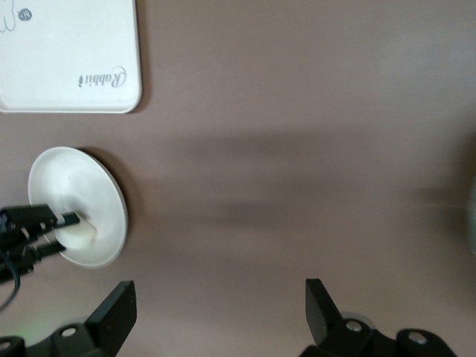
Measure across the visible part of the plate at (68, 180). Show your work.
True size ≈ 19.5 cm
Edge pixels: (47, 150), (114, 259)
Size in the image = √((114 - 47)² + (259 - 150)²) = 128 px
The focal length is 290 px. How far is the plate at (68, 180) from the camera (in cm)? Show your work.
Depth = focal length · true size / size in the image = 290 · 19.5 / 128 = 44.2 cm
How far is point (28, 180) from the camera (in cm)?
46.8
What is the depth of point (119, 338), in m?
0.128
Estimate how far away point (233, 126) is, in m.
0.351
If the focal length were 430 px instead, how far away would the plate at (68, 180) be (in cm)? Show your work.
Depth = focal length · true size / size in the image = 430 · 19.5 / 128 = 65.5 cm
